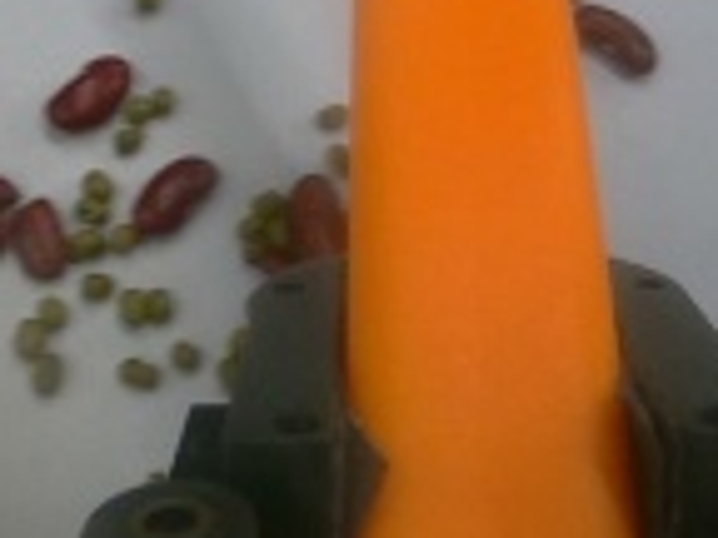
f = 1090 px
I need to know which is nearer the camera, pixel (256,72) or pixel (186,535).
pixel (186,535)
Give the depth of pixel (476,381) relative to the camera. Measure in m.
0.080
distance from camera to pixel (680,376), in m?
0.082
